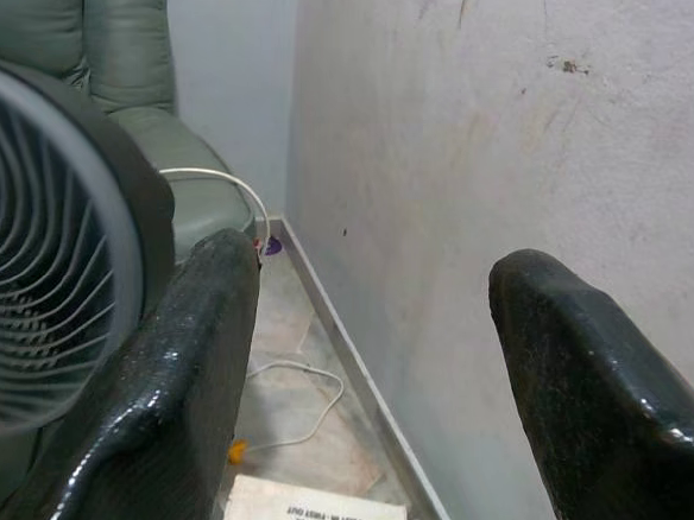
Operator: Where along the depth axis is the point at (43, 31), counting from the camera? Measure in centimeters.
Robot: Around 88.1 cm.
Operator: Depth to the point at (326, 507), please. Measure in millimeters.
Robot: Around 757 mm.
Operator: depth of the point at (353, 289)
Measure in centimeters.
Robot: Around 110.2 cm.
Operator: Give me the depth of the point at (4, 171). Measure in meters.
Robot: Around 0.285 m.
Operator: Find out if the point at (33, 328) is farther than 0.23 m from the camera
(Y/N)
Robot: Y.
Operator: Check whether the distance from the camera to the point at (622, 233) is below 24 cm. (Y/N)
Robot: N.
